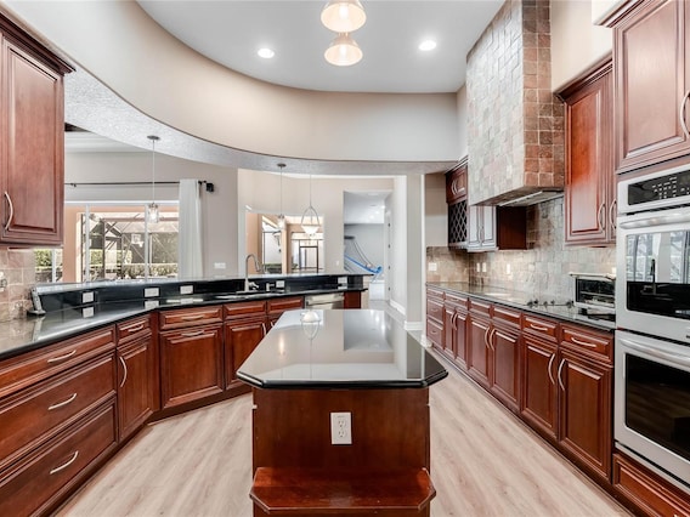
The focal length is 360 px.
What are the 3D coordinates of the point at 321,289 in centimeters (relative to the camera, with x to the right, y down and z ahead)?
(-30, 39, 447)

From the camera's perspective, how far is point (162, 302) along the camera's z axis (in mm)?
3136

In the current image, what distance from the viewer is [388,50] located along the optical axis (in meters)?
3.40

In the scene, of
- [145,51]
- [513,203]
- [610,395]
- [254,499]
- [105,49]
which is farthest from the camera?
[513,203]

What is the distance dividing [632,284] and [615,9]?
1394 millimetres

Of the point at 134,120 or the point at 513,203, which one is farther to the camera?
the point at 513,203

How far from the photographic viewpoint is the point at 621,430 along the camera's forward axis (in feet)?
6.21

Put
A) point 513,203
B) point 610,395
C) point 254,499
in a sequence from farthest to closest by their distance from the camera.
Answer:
point 513,203
point 610,395
point 254,499

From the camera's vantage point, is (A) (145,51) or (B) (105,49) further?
(A) (145,51)

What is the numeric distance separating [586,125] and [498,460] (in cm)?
237

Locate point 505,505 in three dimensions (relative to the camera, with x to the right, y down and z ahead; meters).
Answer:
(0.85, 1.31, 1.95)

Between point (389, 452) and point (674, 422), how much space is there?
4.36ft

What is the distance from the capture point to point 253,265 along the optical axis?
8.29m

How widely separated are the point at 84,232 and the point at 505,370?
702cm

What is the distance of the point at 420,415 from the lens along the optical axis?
1.32 meters

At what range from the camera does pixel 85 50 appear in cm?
216

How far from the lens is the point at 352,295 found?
14.7 feet

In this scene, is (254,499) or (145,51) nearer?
(254,499)

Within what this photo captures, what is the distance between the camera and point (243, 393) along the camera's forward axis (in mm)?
3402

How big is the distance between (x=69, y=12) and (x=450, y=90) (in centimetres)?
365

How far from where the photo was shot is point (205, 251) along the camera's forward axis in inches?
238

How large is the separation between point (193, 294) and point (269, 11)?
2664 millimetres

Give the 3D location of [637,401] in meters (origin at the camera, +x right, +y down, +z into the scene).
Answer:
(1.42, 0.70, 1.81)
